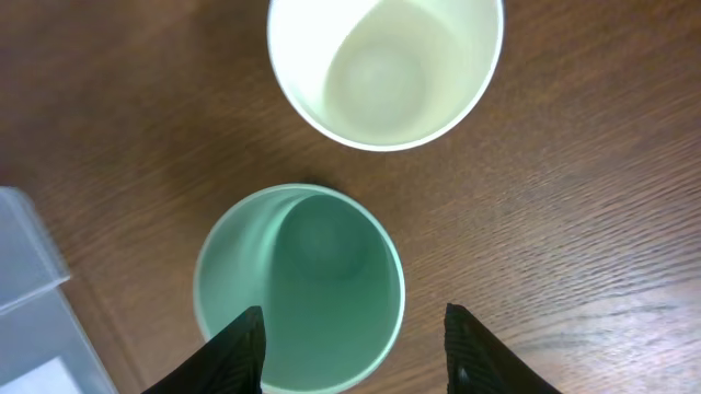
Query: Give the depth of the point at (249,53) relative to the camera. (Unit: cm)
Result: The camera is 20.9 centimeters from the point at (249,53).
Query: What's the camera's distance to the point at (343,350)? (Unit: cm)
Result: Around 14.5 centimeters.
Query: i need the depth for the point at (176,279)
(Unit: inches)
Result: It's roughly 8.8 inches from the lens.
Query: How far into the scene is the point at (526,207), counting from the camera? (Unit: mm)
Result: 199 millimeters or so.
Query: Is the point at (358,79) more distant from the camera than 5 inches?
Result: yes
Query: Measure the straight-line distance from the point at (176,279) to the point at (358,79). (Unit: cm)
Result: Close to 16.6 centimeters.
